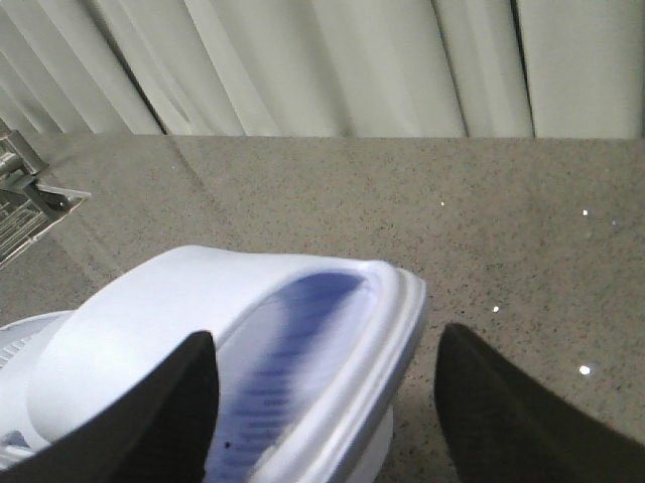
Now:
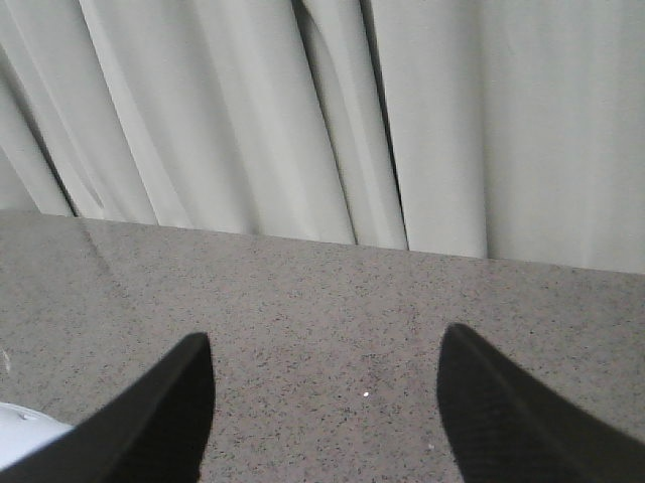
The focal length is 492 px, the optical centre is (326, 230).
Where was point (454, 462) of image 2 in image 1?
[619, 388]
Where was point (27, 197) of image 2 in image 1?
[119, 119]
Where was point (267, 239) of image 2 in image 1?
[362, 141]
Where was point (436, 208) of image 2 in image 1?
[576, 80]
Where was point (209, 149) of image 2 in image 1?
[290, 41]
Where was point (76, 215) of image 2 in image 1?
[165, 133]
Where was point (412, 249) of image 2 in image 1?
[540, 136]
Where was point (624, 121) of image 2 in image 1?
out of view
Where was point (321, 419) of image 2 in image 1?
hidden
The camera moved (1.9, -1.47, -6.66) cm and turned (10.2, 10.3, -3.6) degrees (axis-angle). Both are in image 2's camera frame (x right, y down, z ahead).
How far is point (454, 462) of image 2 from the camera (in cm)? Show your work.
Match in image 1: (619, 388)
Lens distortion: small
With the camera's turn undone = (619, 388) rotated by (-10.2, -10.3, 3.6) degrees = (514, 489)
Parallax in x = 514 - 454 = 60 px
Pixels from centre = 514 - 326 = 188 px
Depth = (focal length · move right - pixels from centre · move ahead) / parallax = (492 · 1.9 - 188 · (-6.66)) / 60 = (934.8 - (-1252.08)) / 60 = 2186.88 / 60 = 36.4 cm
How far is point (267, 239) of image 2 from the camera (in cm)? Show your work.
Match in image 1: (362, 141)
Lens distortion: small
With the camera's turn undone = (362, 141) rotated by (-10.2, -10.3, 3.6) degrees = (276, 229)
Parallax in y = 229 - 239 = -10 px
Pixels from centre = 229 - 230 = -1 px
Depth = (focal length · move down - pixels from centre · move ahead) / parallax = (492 · (-1.47) - (-1) · (-6.66)) / (-10) = (-723.24 - 6.66) / (-10) = -729.9 / (-10) = 73.0 cm
